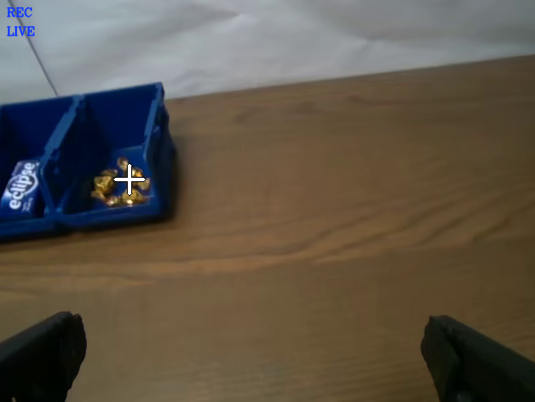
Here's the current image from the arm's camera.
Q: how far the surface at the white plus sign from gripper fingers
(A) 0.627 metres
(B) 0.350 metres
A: B
